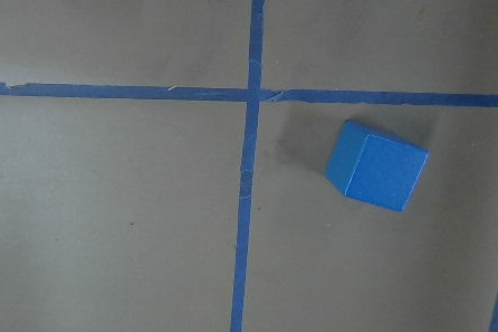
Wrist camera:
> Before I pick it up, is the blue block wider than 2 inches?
Yes.
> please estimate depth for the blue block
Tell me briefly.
About 14.6 inches.
